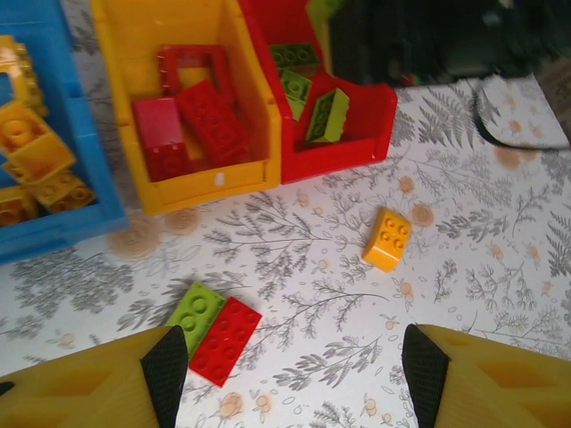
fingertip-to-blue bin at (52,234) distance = 21.3 centimetres.
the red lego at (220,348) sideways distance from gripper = Left by 5.5 centimetres.
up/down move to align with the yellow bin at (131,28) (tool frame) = Up by 8.7 centimetres.
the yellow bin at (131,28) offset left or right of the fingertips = Left by 14.1 centimetres.
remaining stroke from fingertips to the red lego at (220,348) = 12.9 centimetres.
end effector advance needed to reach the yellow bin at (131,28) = 27.4 centimetres.
